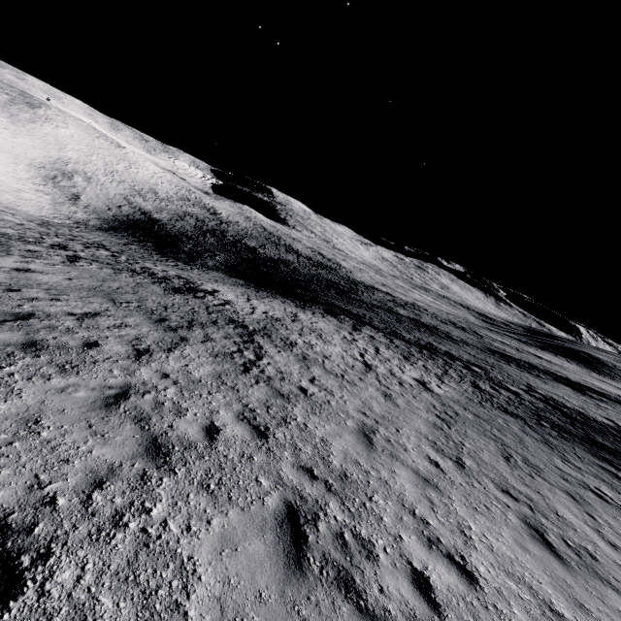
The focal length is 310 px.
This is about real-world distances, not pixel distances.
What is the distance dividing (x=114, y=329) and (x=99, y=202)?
244 ft

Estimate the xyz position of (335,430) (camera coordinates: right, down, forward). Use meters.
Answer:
(0.63, 3.04, 7.88)

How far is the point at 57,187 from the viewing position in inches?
2483

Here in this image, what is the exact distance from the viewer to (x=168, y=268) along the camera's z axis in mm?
34781

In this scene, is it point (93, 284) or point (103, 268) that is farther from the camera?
point (103, 268)

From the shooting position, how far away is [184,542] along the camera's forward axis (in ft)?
12.1

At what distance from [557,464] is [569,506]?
3493 mm

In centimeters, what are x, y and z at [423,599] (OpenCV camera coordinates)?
(151, 386, 415)

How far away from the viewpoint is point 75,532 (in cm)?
337

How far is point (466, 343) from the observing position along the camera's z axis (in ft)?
128

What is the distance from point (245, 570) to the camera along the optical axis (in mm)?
3635

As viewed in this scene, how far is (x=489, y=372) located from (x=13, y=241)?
3355 centimetres

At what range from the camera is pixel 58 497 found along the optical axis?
367cm

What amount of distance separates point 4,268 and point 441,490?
15653 mm

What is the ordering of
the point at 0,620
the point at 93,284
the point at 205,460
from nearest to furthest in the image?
the point at 0,620 → the point at 205,460 → the point at 93,284

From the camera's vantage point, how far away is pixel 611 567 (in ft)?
21.4

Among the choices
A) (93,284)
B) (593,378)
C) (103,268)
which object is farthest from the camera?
(593,378)

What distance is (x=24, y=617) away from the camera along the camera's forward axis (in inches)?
102

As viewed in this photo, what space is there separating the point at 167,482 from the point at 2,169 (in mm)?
77812

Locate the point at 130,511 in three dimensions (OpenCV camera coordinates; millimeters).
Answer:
(-2215, 2477, 3820)

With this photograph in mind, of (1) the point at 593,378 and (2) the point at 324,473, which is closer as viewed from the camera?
(2) the point at 324,473

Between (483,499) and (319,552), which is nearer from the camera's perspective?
(319,552)

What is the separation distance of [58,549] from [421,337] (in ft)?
113
